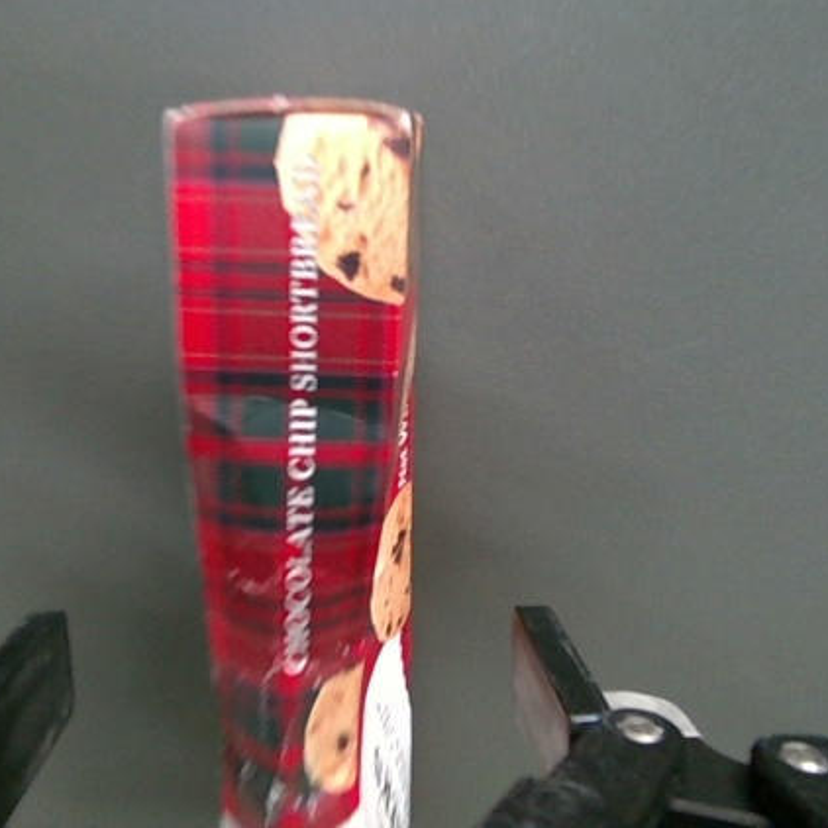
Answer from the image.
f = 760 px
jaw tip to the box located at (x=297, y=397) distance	4.8 centimetres
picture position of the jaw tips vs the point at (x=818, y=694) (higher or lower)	higher
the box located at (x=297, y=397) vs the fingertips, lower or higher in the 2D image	higher
